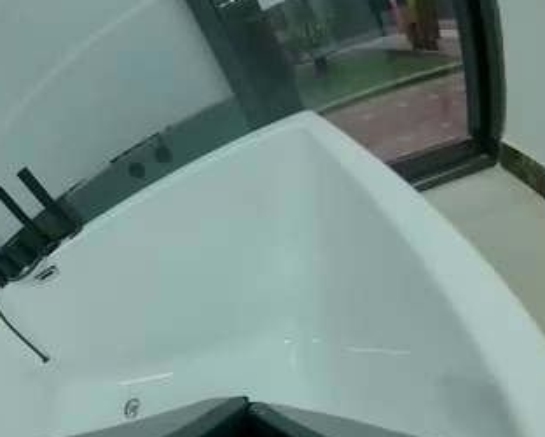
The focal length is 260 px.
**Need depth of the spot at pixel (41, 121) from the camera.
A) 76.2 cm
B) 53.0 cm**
A) 76.2 cm

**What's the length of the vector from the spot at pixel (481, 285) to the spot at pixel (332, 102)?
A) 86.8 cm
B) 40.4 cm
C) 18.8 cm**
A) 86.8 cm

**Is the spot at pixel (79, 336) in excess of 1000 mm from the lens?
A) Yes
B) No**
B) No

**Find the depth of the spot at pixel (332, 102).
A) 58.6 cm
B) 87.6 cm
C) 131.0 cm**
B) 87.6 cm

